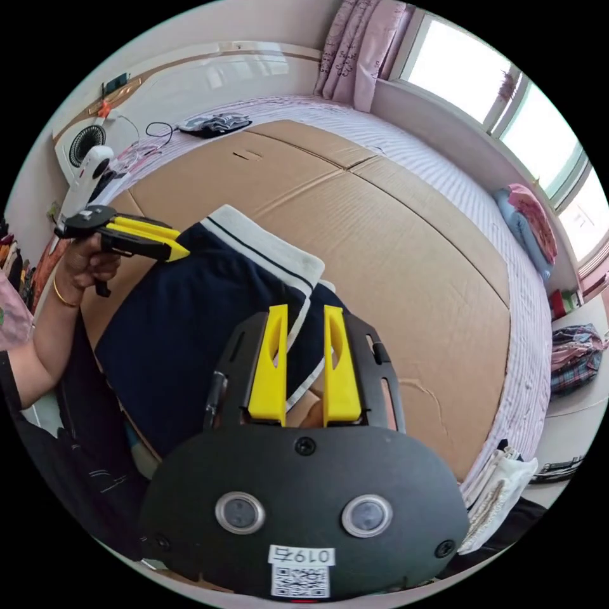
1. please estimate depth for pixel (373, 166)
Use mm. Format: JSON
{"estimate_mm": 471}
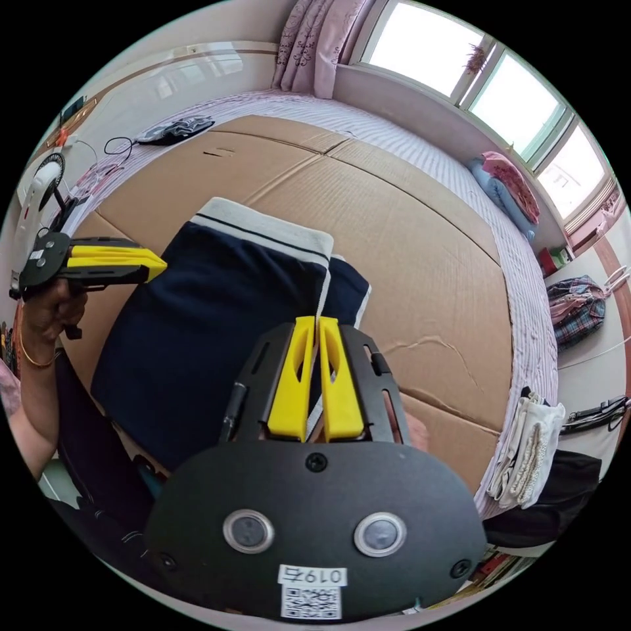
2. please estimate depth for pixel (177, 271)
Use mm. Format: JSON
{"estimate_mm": 201}
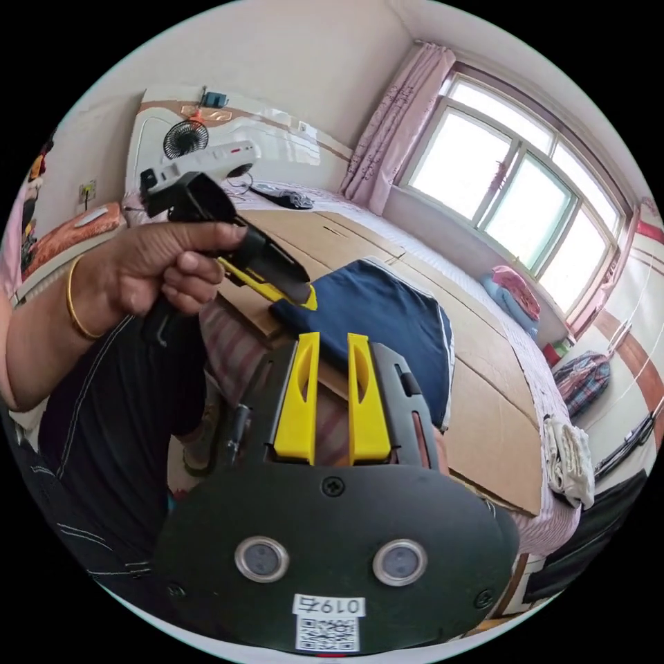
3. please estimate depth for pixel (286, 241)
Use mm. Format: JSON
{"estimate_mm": 483}
